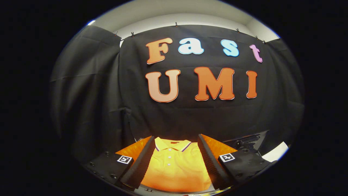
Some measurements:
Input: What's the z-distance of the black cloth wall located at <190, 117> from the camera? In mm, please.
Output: 774mm.
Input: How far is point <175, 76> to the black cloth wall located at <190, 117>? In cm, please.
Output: 43.1cm.
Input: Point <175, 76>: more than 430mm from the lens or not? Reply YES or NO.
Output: YES.
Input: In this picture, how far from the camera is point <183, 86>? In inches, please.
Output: 28.9in.
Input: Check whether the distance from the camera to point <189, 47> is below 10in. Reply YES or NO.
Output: NO.
